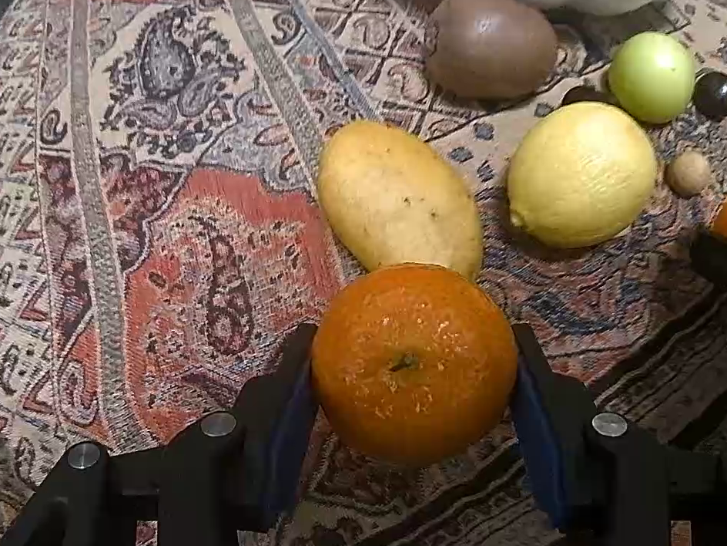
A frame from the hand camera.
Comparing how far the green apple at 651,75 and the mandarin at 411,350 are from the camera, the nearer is the mandarin.
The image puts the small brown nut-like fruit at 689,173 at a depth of 20.2 cm.
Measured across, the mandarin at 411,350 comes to 4.4 cm.
